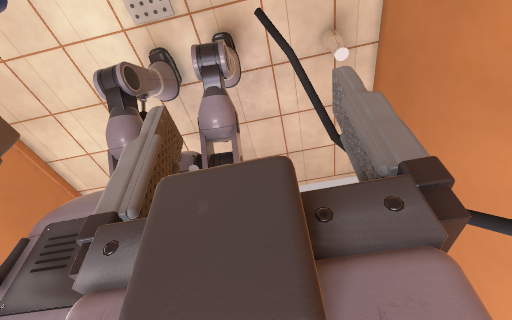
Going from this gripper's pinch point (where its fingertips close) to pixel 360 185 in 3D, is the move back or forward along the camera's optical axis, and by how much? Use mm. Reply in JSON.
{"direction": "back", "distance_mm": 83}

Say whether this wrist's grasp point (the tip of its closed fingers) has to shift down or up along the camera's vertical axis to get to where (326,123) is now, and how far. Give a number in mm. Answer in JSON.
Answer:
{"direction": "up", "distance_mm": 65}

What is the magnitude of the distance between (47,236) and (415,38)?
1.164 metres

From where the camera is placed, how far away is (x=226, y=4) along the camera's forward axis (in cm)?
107.5

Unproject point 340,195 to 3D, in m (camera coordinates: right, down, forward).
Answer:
(0.023, 0.010, 0.072)

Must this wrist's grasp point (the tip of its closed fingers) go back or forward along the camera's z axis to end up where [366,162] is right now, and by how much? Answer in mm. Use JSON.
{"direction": "back", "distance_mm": 45}

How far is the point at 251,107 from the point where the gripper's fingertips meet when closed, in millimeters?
1301

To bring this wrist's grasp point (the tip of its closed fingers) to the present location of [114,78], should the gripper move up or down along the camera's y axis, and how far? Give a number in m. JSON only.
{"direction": "up", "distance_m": 0.220}

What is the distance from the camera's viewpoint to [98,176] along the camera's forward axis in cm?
175.4

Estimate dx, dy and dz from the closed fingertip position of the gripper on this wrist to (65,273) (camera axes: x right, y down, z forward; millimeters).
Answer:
(-281, 200, 235)

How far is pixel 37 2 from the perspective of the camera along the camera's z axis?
1042 millimetres

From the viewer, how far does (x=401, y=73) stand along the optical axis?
3.451ft

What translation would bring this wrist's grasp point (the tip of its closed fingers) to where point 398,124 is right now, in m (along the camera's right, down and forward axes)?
(0.057, 0.018, -0.056)

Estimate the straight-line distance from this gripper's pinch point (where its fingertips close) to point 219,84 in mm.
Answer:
664

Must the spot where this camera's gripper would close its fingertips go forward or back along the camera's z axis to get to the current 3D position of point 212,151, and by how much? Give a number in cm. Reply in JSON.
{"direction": "forward", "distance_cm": 68.3}

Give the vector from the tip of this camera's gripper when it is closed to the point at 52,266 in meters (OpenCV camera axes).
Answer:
(-0.311, 0.195, 0.248)

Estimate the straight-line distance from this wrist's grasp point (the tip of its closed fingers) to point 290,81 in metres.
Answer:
1.247

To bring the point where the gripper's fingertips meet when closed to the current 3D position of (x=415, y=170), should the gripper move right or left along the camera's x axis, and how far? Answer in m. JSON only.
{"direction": "right", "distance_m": 0.053}

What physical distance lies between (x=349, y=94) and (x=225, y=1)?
114.5 cm

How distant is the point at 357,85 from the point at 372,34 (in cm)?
128.5
